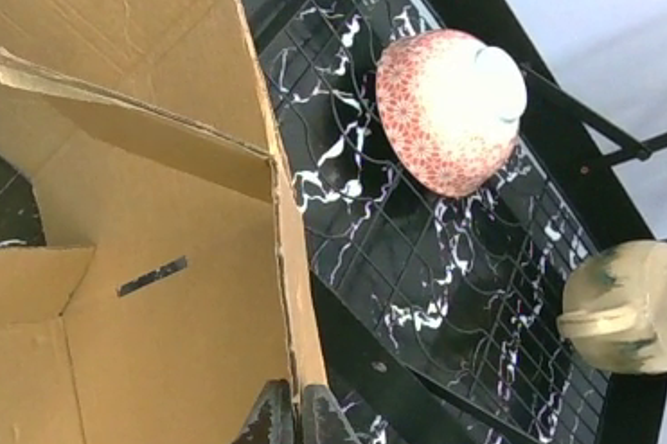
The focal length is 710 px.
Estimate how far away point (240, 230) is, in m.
0.21
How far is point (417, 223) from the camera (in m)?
0.50
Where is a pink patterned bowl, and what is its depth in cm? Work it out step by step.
Position in the image: (450, 92)
Opposite edges: (434, 30), (474, 189)
Size in pixels = √((474 - 434)² + (189 - 30)²) = 164 px
Real size ≈ 10.6 cm
Distance from the camera = focal length · real size / size in pixels = 710 · 10.6 / 164 = 45.9 cm
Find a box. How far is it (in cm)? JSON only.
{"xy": [90, 365], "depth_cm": 30.1}
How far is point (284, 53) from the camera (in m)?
0.45
